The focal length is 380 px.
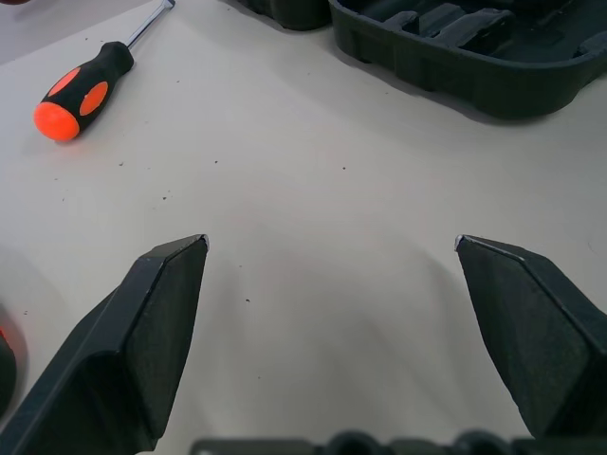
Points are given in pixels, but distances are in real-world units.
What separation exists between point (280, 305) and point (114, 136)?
148mm

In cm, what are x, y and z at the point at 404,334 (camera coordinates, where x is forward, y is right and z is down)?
(11.5, 3.1, 3.3)

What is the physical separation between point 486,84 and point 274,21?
153 millimetres

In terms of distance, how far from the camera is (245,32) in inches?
9.58

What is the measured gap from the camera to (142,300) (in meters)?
0.065

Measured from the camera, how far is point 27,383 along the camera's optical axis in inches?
5.03

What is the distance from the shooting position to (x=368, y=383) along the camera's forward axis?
0.109 m

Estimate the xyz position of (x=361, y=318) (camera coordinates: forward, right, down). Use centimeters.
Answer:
(12.1, 1.9, 2.9)

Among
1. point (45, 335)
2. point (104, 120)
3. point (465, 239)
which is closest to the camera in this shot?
point (465, 239)

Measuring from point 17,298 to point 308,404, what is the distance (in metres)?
0.127

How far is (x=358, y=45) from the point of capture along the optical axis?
194mm

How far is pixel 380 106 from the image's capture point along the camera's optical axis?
180mm

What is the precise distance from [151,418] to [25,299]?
119mm

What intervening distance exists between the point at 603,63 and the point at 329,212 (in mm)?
124

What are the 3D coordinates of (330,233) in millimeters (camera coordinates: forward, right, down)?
(142, 11, 2)

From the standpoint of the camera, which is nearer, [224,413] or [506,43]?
[224,413]

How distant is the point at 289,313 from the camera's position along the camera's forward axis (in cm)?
12.5

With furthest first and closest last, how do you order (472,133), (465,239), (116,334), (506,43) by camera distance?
(506,43)
(472,133)
(465,239)
(116,334)

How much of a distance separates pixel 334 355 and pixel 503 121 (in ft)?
0.410

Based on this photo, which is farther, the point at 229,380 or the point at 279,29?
the point at 279,29

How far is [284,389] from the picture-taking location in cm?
11.1

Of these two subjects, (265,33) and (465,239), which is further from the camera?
(265,33)

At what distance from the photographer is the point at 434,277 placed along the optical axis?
0.408 feet
